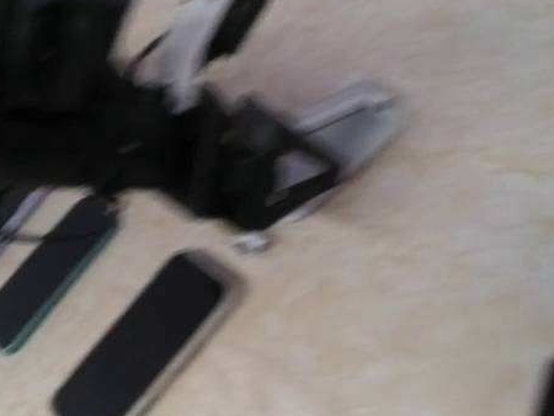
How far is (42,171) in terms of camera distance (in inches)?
12.06

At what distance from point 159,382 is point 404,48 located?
31.0cm

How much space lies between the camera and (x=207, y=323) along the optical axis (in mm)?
393

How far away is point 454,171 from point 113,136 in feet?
0.688

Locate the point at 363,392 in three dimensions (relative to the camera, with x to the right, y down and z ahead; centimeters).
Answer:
(4.7, 9.9, 32.9)

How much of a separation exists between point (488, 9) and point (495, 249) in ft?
0.721

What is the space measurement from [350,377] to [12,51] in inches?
9.43

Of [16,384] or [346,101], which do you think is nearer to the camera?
[346,101]

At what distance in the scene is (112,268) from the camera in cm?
48.8

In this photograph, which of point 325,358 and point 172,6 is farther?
point 172,6

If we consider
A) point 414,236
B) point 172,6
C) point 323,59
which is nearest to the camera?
point 414,236

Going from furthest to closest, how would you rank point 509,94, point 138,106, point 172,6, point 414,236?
point 172,6 → point 509,94 → point 414,236 → point 138,106

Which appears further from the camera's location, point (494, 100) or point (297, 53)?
point (297, 53)

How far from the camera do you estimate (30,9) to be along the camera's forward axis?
0.250 metres

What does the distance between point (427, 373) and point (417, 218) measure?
0.102 m

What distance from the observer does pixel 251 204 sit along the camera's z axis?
342mm

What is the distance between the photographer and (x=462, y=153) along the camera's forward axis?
0.396 m

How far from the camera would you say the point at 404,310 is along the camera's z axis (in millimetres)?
348

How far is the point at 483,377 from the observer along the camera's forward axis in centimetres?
30.4

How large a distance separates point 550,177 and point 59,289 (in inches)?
14.76

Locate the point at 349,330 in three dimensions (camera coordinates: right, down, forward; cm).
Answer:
(4.2, 7.0, 35.7)

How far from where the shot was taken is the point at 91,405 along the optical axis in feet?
1.303

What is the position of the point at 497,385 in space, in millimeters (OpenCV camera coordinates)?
(110, 88, 297)
